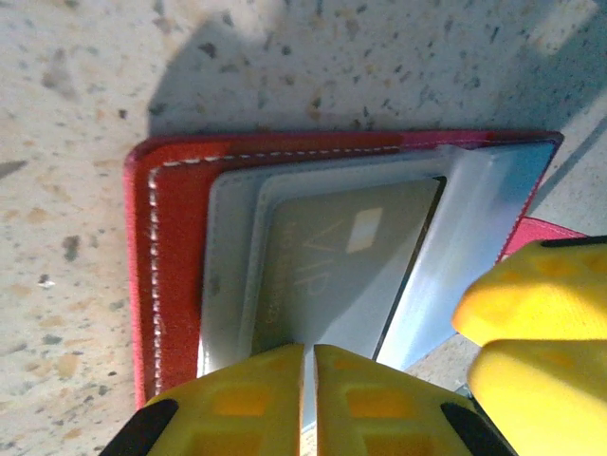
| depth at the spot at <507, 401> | 3 inches |
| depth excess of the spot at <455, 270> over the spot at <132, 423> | 3 inches |
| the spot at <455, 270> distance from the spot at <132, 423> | 4 inches |
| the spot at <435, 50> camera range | 3 inches |
